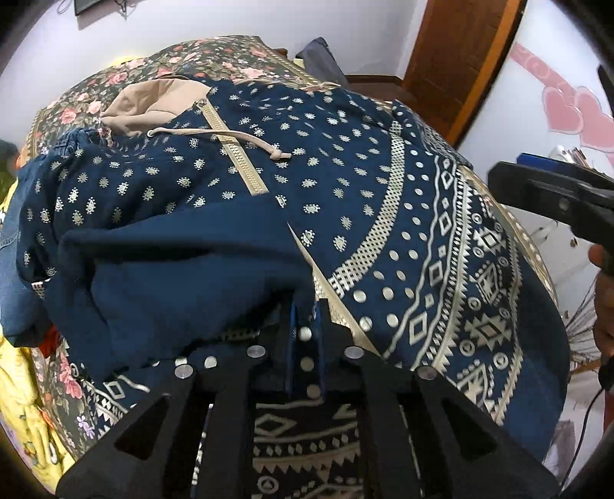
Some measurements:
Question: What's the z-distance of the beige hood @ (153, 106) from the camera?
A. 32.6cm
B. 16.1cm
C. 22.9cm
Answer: C.

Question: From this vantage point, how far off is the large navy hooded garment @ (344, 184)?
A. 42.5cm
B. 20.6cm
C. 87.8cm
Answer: B.

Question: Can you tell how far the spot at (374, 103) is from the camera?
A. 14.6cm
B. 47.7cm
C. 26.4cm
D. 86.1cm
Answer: C.

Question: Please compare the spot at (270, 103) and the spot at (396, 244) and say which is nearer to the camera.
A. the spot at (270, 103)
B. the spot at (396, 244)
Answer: B.

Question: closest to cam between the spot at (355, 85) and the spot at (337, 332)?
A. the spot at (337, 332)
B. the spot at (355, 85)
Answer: A.

